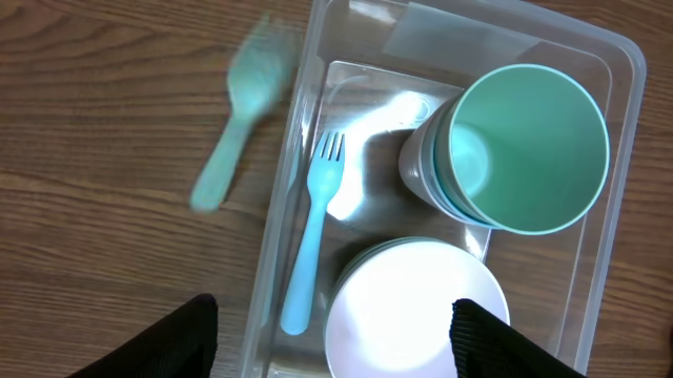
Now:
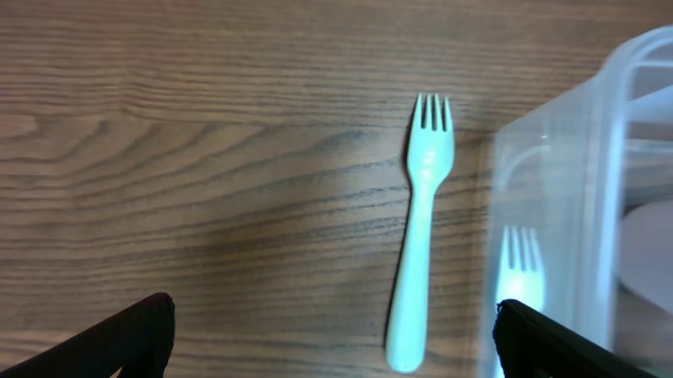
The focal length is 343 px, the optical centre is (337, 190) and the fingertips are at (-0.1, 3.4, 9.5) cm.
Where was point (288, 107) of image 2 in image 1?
[173, 20]
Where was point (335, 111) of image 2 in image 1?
[209, 29]
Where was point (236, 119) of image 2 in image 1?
[131, 23]
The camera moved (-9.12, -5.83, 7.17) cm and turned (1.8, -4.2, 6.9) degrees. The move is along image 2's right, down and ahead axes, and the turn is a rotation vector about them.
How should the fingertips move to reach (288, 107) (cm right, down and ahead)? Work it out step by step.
Same point in image 1: (173, 20)
Lens distortion: small
Without the rotation = (173, 20) rotated by (-1.8, 4.2, -6.9) degrees = (187, 57)
Shift in x = 187 − 288 = -101 px
Pixels from centre = 187 − 337 = -150 px
Depth = (focal length × move right − pixels from centre × move ahead) / shift = (343 × (-9.12) − (-150) × 7.17) / (-101) = (-3128.16 − (-1075.5)) / (-101) = -2052.66 / (-101) = 20.3 cm
Right of the camera = (x − centre x) × depth / focal length = (288 − 337) × 20.3 / 343 = -2.9 cm
Down from the camera = (y − centre y) × depth / focal length = (107 − 190) × 20.3 / 343 = -4.9 cm
From the fingertips = (right, down, depth) − fingertips = (-2.9, -4.9, 20.3) − (-0.1, 3.4, 9.5) = (-2.8, -8.3, 10.8) cm
Is that point where the fingertips would close? no
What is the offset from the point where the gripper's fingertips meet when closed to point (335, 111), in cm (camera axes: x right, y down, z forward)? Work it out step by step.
Same point in image 1: (209, 29)
Lens distortion: small
Without the rotation = (209, 29) rotated by (-1.8, 4.2, -6.9) degrees = (221, 60)
Shift in x = 221 − 335 = -114 px
Pixels from centre = 221 − 337 = -116 px
Depth = (focal length × move right − pixels from centre × move ahead) / shift = (343 × (-9.12) − (-116) × 7.17) / (-114) = (-3128.16 − (-831.72)) / (-114) = -2296.44 / (-114) = 20.1 cm
Right of the camera = (x − centre x) × depth / focal length = (335 − 337) × 20.1 / 343 = -0.1 cm
Down from the camera = (y − centre y) × depth / focal length = (111 − 190) × 20.1 / 343 = -4.6 cm
From the fingertips = (right, down, depth) − fingertips = (-0.1, -4.6, 20.1) − (-0.1, 3.4, 9.5) = (0.0, -8.0, 10.6) cm
Is that point where the fingertips would close? no
